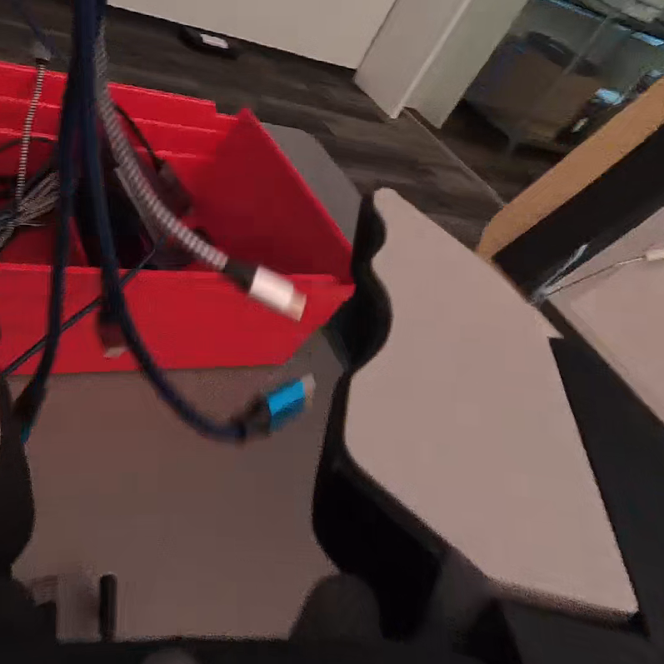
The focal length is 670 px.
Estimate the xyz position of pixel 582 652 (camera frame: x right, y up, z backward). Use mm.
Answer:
(19, -26, -67)

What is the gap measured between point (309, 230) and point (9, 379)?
235 millimetres

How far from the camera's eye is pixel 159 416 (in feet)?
1.37

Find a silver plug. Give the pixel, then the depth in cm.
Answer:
[272,288], 22.8 cm

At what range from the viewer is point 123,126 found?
1.615 feet

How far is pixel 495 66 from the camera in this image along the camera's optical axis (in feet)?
12.24

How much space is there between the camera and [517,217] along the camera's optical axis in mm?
474

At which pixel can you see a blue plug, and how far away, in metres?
(286, 405), 0.314 metres

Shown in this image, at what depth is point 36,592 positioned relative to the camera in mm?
307

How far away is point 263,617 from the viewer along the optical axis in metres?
0.37

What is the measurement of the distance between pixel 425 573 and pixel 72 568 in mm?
304

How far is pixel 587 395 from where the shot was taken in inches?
3.58

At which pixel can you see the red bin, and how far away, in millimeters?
(247, 206), 542 millimeters

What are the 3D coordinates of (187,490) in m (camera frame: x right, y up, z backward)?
(-0.088, -0.088, -0.395)

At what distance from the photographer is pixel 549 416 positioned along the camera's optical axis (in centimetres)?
8.7
